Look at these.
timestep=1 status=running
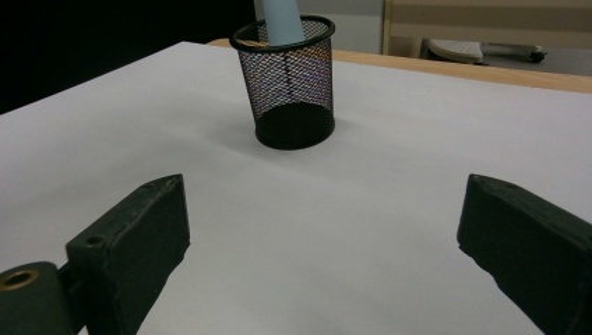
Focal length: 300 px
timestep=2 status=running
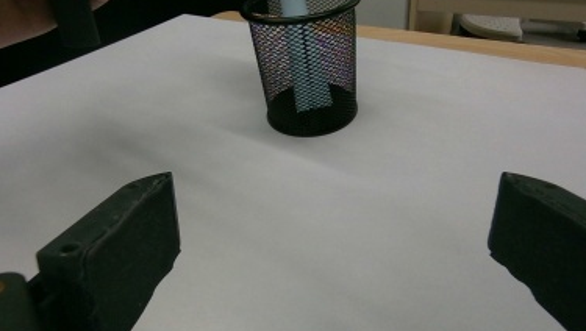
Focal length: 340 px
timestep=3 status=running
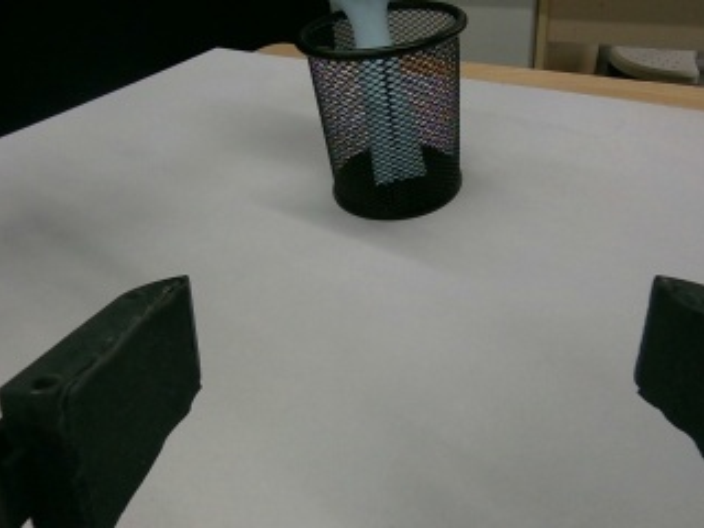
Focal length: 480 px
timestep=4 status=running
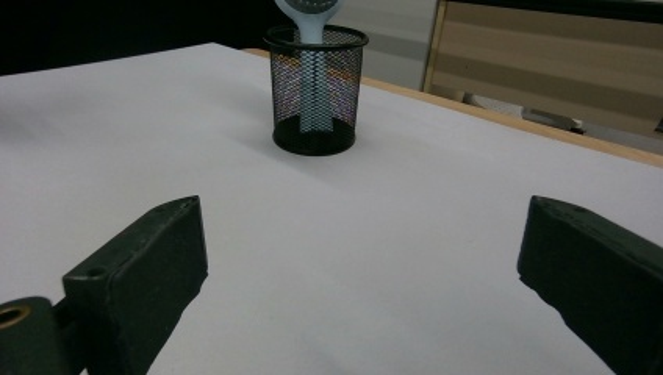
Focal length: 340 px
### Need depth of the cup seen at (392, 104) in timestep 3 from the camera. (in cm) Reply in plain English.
About 23.6 cm.

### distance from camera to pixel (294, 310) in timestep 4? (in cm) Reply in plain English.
Close to 17.7 cm.

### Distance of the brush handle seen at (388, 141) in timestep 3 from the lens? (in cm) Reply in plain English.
Its depth is about 25.1 cm.

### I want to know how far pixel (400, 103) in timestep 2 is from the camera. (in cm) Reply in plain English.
Depth: 30.5 cm.

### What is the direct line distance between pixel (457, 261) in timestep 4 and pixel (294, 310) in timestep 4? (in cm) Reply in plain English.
About 10.4 cm.

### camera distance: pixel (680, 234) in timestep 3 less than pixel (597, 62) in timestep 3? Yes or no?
Yes.

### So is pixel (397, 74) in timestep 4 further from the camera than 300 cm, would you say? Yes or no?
No.

